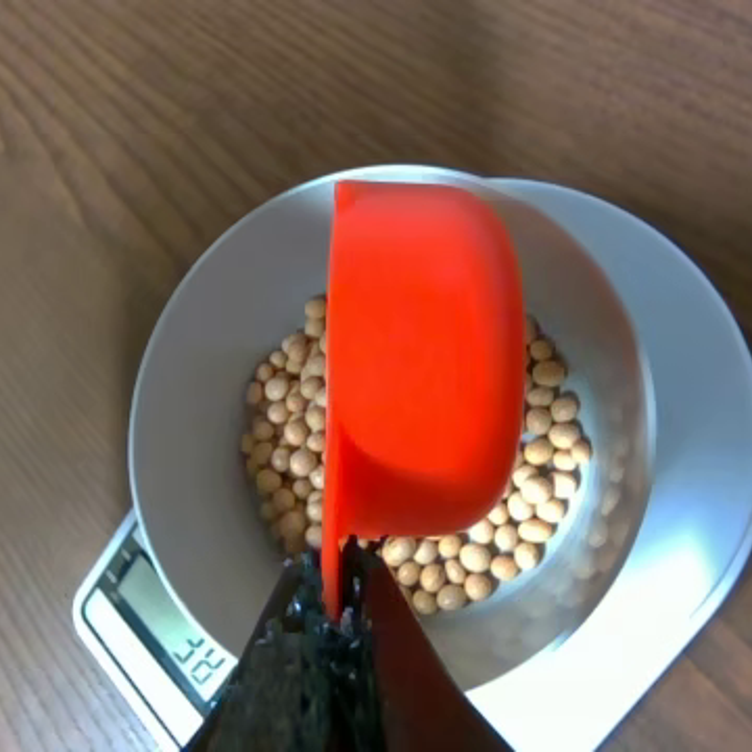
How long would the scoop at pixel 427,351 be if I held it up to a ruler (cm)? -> close to 5.4 cm
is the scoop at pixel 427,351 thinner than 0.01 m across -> no
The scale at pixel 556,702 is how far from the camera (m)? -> I'd estimate 0.176 m.
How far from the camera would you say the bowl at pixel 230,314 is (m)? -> I'd estimate 0.185 m.
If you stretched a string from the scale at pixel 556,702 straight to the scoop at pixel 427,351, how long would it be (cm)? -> Just about 13.0 cm.
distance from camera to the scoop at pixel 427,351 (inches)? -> The depth is 3.7 in.
